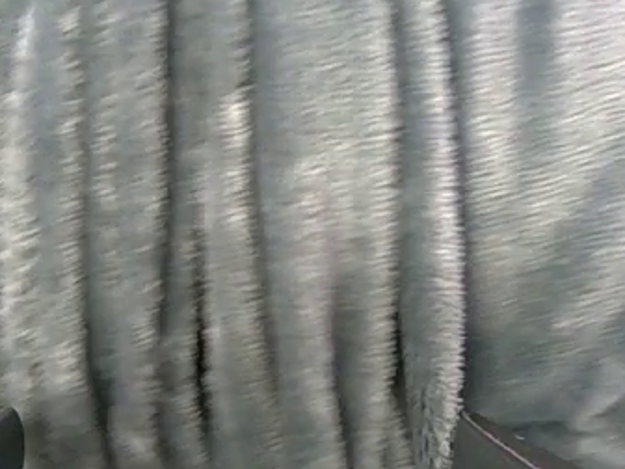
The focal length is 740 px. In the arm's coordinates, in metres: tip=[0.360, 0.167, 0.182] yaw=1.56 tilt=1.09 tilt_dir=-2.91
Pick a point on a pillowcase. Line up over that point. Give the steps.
Pillowcase: at (253, 306)
Going straight down, the gripper lands at: (222, 420)
Gap right in the picture: about 0.012 m
Gap up in the picture: about 0.022 m
Picture right, in the arm's axes = (cos(yaw), sin(yaw)) = (cos(1.56), sin(1.56)) = (0.011, 1.000)
Picture up, in the arm's axes = (-sin(yaw), cos(yaw)) = (-1.000, 0.011)
Move = gap right * picture right + gap up * picture up = 0.012 * (0.011, 1.000) + 0.022 * (-1.000, 0.011) = (-0.022, 0.012) m
New position = tip + move = (0.360, 0.167) + (-0.022, 0.012) = (0.338, 0.179) m
Distance to move = sqrt((-0.022)^2 + 0.012^2) = 0.025 m
Lined up before moving (within 0.02 m)? 0.025 >= 0.02, so no
